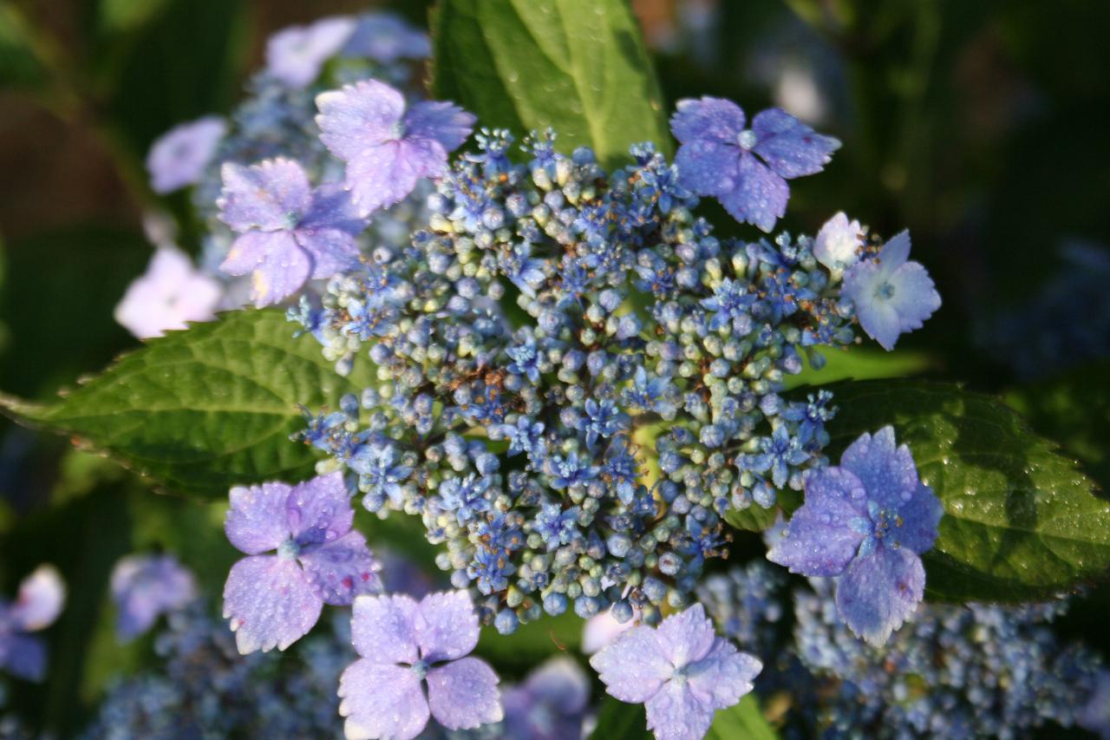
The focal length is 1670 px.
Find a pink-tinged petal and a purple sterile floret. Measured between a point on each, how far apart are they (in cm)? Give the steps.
Pink-tinged petal: pixel (824, 526), depth ≈ 28.2 cm
Purple sterile floret: pixel (865, 533), depth ≈ 27.9 cm
Difference in the image plane ≈ 0.6 cm
Depth difference = 28.2 - 27.9 = 0.3 cm
Total distance = √(difference in the image plane² + depth difference²) = √(0.6² + 0.3²) = 0.7 cm
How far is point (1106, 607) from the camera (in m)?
0.368
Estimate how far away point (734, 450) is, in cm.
28.8
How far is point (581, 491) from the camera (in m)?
0.281
